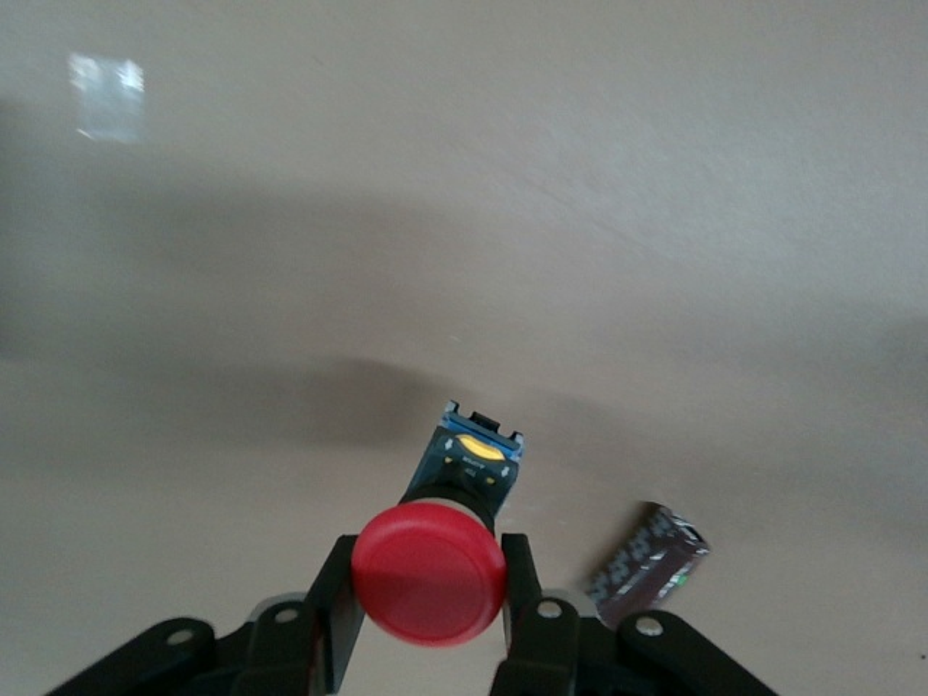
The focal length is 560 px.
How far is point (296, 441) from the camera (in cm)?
27.1
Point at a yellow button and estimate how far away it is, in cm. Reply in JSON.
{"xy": [479, 448], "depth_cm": 16.9}
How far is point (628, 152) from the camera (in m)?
0.241
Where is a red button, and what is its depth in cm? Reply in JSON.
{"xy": [427, 564], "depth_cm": 13.2}
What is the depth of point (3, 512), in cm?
27.4
